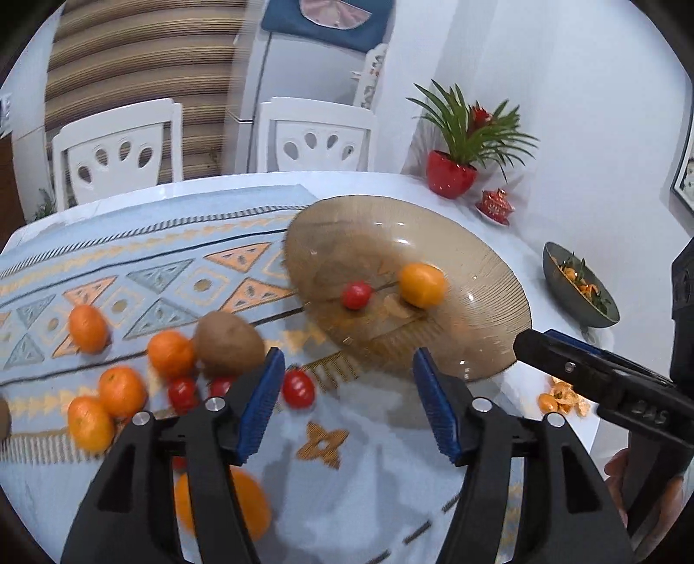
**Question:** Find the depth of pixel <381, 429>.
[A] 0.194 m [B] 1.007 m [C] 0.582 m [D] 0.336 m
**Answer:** [A] 0.194 m

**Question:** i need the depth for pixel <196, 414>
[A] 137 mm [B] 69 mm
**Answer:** [B] 69 mm

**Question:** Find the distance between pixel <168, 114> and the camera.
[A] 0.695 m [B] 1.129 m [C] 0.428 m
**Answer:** [C] 0.428 m

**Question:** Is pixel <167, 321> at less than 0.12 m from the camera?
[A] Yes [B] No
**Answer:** [B] No

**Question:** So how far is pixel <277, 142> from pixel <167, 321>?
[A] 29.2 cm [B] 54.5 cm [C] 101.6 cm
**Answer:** [B] 54.5 cm

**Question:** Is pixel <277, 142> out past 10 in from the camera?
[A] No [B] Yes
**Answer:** [B] Yes

